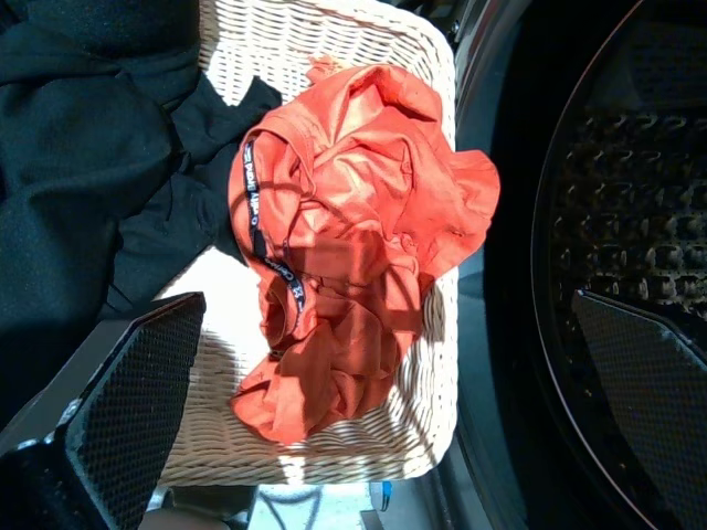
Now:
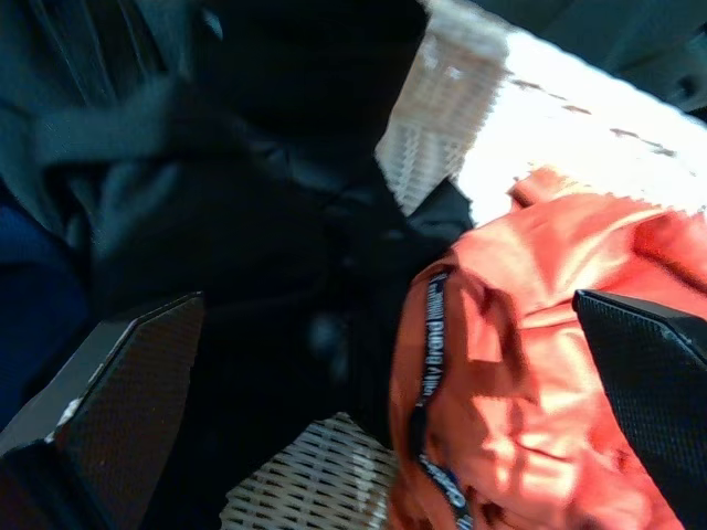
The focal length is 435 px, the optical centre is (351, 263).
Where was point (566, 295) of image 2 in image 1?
[339, 137]
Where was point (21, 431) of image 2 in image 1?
on the gripper
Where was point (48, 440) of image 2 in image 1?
on the gripper
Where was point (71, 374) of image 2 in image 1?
on the gripper
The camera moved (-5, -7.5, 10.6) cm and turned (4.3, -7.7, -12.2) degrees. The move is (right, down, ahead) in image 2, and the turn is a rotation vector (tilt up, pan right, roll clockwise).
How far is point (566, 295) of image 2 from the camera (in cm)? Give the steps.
Match in image 1: (339, 137)
Lens distortion: small
Without the rotation = (339, 137) rotated by (-4.3, 7.7, 12.2) degrees = (420, 177)
Parallax in x = 420 - 566 = -146 px
Pixels from centre = 420 - 351 = 69 px
Depth = (focal length * move right - pixels from centre * move ahead) / parallax = (435 * (-5) - 69 * 10.6) / (-146) = (-2175 - 731.4) / (-146) = -2906.4 / (-146) = 19.9 cm
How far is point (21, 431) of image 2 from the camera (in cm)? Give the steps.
Match in image 1: it moves with the camera, so can't triangulate
Estimated depth ≈ 5.6 cm
